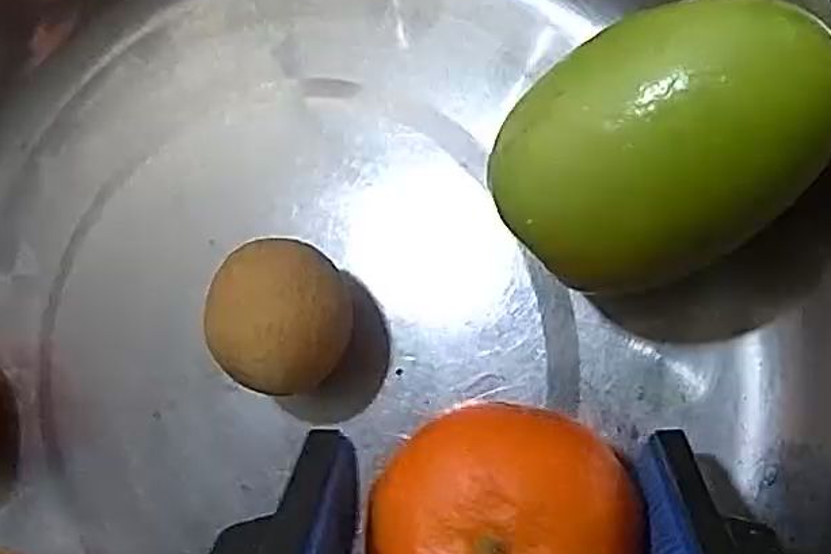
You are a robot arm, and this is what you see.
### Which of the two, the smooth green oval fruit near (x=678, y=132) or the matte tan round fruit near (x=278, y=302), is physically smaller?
matte tan round fruit

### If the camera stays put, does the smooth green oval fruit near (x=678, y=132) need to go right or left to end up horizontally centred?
left

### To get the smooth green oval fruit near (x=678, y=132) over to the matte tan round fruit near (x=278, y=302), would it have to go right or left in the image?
left

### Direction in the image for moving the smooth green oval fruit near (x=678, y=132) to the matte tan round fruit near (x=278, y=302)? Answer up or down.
down

